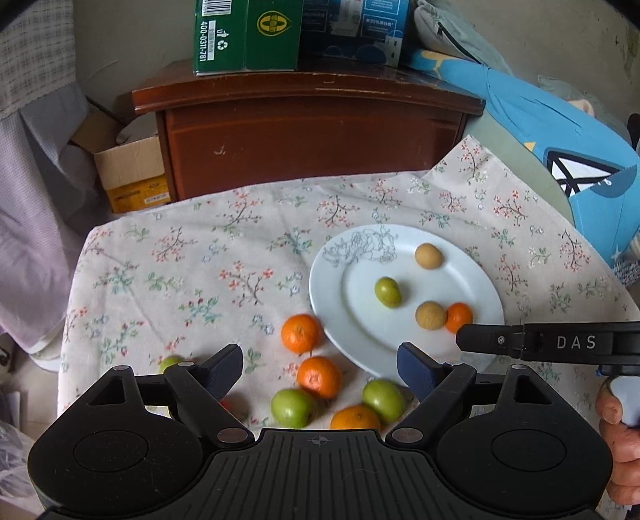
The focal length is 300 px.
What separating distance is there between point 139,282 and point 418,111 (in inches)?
16.60

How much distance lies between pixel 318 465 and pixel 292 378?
0.601 ft

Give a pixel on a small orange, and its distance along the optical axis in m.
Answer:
[459, 317], 0.247 m

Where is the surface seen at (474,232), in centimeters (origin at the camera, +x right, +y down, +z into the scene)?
(21.7, -6.2, 38.0)

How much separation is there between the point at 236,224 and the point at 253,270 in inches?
3.13

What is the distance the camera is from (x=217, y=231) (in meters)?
0.33

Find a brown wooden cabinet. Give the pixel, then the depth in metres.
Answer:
(308, 132), 0.349 metres

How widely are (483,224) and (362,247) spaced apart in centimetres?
21.9

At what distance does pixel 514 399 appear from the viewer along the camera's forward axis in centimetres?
6.6

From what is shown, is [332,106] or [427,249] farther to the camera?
[332,106]

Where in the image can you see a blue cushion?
(560,132)

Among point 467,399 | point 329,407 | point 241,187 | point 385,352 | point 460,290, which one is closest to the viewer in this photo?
point 467,399

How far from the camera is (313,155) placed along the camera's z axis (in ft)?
1.25

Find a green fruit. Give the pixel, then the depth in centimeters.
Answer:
(387, 291), 27.3 centimeters

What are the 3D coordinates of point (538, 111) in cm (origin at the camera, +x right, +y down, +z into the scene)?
(29.9, -22.7, 28.1)

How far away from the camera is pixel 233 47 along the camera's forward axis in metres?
0.23

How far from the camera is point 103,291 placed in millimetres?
253

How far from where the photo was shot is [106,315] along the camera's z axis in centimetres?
23.8

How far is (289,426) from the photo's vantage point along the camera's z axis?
0.18 m

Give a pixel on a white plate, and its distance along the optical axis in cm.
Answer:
(360, 340), 24.2 cm

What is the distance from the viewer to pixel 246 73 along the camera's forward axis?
0.852 ft

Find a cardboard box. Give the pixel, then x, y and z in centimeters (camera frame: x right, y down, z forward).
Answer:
(132, 171), at (-31.2, -17.3, 40.1)

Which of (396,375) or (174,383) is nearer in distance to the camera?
(174,383)
